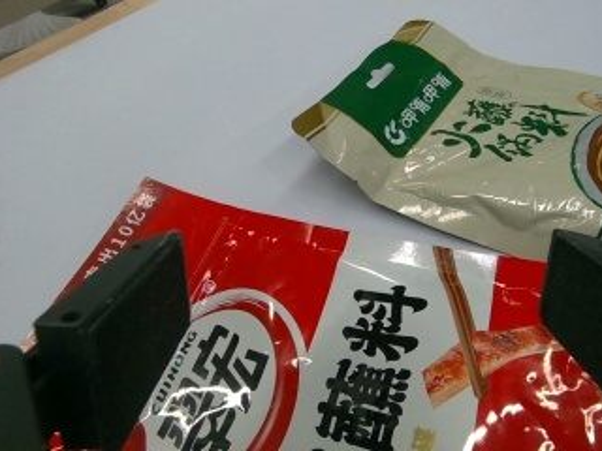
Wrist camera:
nearer the camera? pixel <478, 220> or pixel <512, 352>
(1) pixel <512, 352> (2) pixel <478, 220>
1
How far is the red sauce packet seen at <373, 376> from me, looking through this camera?
(1) 59.1 cm (2) 6.0 cm (3) 12.9 cm (4) 27.6 cm
3
What's the as-the-crow-flies distance from the red sauce packet seen at <373, 376> to pixel <365, 228>?
(1) 12.3 cm (2) 3.4 cm (3) 6.5 cm
3
Pixel <443, 147> is how far from the camera?
(1) 11.2 cm (2) 18.6 cm
2
Need depth of pixel <228, 416> from the camera.
(1) 3.9 cm (2) 7.3 cm (3) 13.7 cm
3
Does pixel <365, 228> fall at a range of less than 39 cm from the camera?
(1) Yes (2) No
1
Find the depth of pixel <456, 17>.
(1) 25.7 cm (2) 17.6 cm
1
